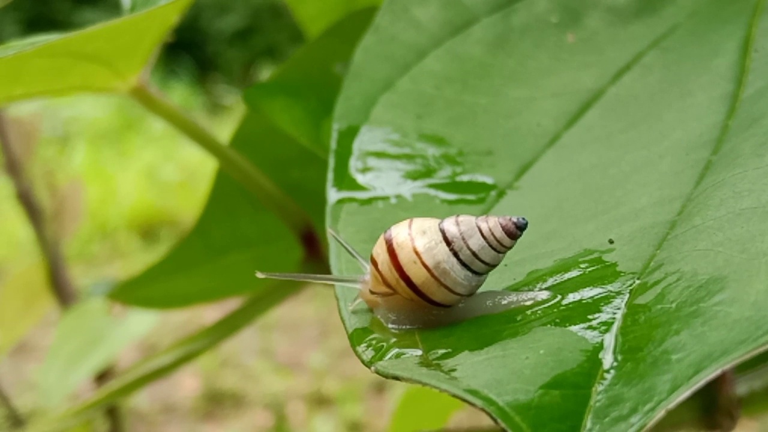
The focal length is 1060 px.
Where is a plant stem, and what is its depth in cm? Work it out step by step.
Position in the image: (233, 167)
Endpoints: (137, 84), (321, 253)
Size in pixels = √((321 - 137)² + (253 - 84)²) = 250 px
True size ≈ 3.8 cm
Depth = focal length · true size / size in pixels = 1060 · 3.8 / 250 = 16.1 cm
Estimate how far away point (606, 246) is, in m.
0.108
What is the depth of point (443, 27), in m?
0.133
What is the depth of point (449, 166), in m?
0.123
